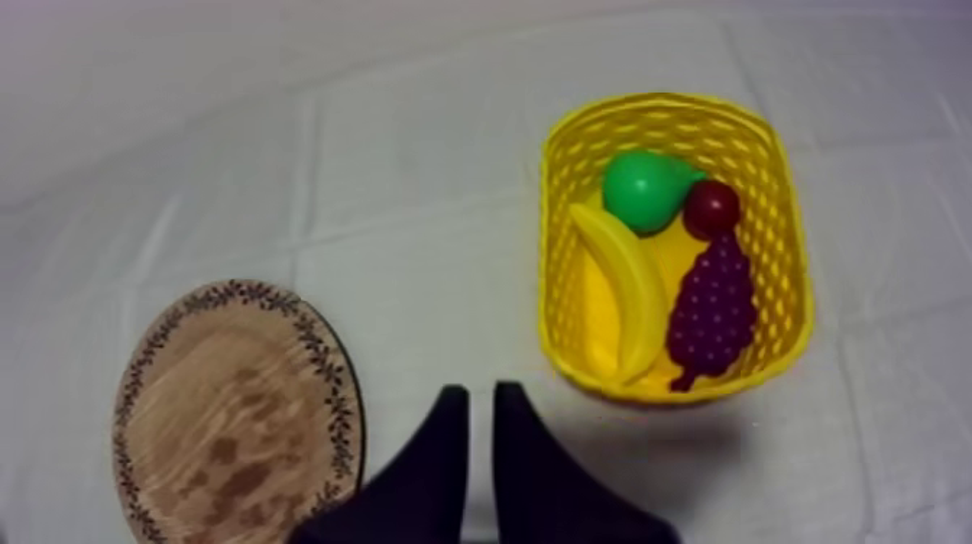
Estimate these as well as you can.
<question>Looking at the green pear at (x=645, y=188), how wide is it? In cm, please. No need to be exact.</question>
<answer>7 centimetres</answer>
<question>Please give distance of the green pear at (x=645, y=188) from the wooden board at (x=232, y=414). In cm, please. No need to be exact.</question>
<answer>41 centimetres</answer>
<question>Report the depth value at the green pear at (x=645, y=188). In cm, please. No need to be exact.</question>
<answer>42 centimetres</answer>
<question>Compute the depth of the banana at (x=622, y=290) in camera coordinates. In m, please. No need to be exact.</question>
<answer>0.43 metres</answer>
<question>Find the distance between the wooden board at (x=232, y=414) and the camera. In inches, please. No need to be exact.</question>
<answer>18 inches</answer>
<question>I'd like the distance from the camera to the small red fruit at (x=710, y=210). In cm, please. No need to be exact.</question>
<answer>42 centimetres</answer>
